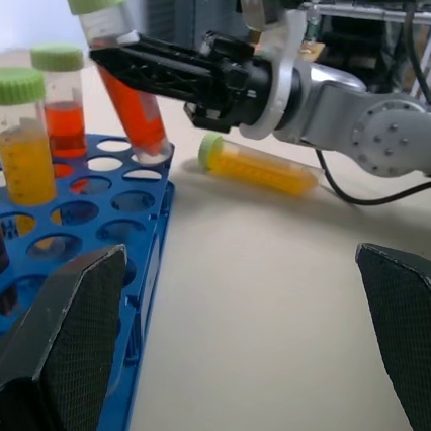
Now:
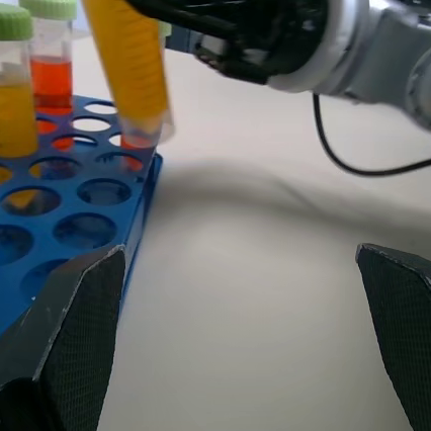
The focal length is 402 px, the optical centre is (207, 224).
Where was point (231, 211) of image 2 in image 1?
[242, 235]
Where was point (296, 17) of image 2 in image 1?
moved
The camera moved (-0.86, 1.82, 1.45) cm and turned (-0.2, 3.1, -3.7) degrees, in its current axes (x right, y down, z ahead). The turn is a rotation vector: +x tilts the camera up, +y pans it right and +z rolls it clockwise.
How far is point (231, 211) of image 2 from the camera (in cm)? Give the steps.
In image 1: (242, 235)
Lens distortion: small
Without the rotation = (242, 235) rotated by (0.2, -3.1, 3.7) degrees = (219, 235)
Shift in y = 235 - 211 = 24 px
Pixels from centre = 235 - 224 = 11 px
Depth = (focal length × move down - pixels from centre × move ahead) / shift = (402 × 1.82 - 11 × 1.45) / 24 = (731.64 - 15.95) / 24 = 715.69 / 24 = 29.8 cm
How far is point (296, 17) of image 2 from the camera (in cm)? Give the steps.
In image 1: it moved, so can't triangulate
Estimated depth ≈ 19.7 cm
